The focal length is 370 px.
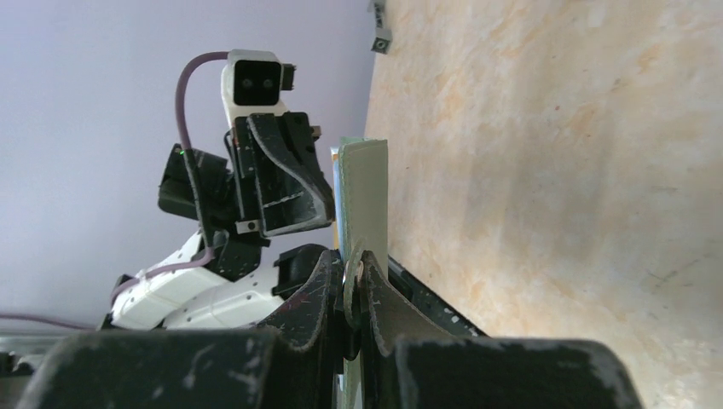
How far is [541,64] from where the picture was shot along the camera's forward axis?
0.931 feet

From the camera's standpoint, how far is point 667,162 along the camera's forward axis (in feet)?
0.61

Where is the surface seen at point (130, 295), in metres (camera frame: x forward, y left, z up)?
(0.472, 0.298, -0.114)

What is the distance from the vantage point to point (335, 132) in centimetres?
79.6

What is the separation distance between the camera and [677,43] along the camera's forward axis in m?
0.19

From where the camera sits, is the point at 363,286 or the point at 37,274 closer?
the point at 363,286

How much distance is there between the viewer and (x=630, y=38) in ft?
0.70

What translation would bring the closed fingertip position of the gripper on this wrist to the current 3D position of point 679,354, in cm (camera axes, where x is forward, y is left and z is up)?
(2.4, -15.5, -5.0)

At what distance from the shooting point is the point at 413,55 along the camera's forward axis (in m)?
0.54

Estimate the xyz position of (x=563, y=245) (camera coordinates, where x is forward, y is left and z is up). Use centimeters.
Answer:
(24.5, -13.5, -2.6)

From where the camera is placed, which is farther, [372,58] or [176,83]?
[372,58]

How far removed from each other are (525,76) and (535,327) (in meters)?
0.20

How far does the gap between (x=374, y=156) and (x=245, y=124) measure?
192 mm

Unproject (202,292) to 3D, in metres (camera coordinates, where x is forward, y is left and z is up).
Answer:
(0.500, 0.217, -0.117)

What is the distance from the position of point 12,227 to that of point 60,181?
0.12m

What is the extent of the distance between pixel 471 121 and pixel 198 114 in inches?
22.40

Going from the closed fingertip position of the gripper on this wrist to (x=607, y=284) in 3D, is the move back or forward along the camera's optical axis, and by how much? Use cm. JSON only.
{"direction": "forward", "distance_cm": 6.3}

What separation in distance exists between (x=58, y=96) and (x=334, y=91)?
0.51m

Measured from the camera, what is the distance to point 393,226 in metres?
0.55

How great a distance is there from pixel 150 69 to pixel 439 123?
579mm

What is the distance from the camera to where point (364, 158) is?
13.8 centimetres

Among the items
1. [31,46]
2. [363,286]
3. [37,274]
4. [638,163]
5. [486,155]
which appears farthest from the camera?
[37,274]

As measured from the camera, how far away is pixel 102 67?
26.54 inches

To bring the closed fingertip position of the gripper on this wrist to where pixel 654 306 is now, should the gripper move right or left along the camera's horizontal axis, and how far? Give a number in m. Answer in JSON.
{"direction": "right", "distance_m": 0.154}

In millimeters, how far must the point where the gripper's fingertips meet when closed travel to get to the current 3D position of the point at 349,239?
21

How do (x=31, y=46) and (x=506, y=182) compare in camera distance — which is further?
(x=31, y=46)

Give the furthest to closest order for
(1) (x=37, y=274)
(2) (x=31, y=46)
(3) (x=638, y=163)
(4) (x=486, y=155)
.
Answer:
1. (1) (x=37, y=274)
2. (2) (x=31, y=46)
3. (4) (x=486, y=155)
4. (3) (x=638, y=163)
